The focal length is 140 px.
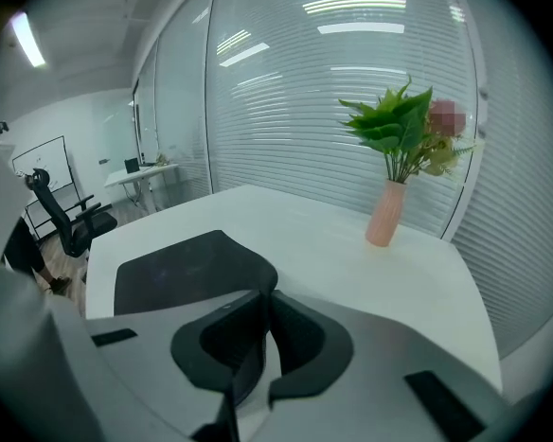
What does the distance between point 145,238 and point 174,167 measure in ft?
4.002

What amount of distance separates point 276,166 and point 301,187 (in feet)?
0.450

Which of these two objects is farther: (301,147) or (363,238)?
(301,147)

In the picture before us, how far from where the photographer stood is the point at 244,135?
22.59 inches

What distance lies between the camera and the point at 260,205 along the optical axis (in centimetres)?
43.6

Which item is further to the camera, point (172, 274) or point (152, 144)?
point (152, 144)

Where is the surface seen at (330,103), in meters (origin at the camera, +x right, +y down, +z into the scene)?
(0.167, -0.357, 0.352)

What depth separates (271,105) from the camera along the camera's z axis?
45.2cm

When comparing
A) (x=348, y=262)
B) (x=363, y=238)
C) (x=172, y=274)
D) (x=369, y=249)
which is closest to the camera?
(x=172, y=274)

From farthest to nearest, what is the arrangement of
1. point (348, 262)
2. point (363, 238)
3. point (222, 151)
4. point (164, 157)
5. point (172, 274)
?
1. point (164, 157)
2. point (222, 151)
3. point (363, 238)
4. point (348, 262)
5. point (172, 274)

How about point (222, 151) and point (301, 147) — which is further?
point (222, 151)

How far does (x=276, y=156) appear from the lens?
0.531 m

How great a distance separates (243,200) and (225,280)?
336 millimetres

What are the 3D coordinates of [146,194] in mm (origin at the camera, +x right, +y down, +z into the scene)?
(-1131, -231, 968)

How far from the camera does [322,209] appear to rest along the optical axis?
0.426 meters

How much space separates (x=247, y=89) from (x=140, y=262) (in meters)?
0.700

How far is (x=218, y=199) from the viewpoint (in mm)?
478

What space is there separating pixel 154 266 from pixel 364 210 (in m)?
0.537

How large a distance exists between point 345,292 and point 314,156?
41.6 cm

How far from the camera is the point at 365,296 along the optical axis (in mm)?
176

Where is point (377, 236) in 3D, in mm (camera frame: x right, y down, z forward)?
(212, 32, 268)

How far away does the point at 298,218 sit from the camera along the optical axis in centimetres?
37.4

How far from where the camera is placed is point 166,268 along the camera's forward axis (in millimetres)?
176
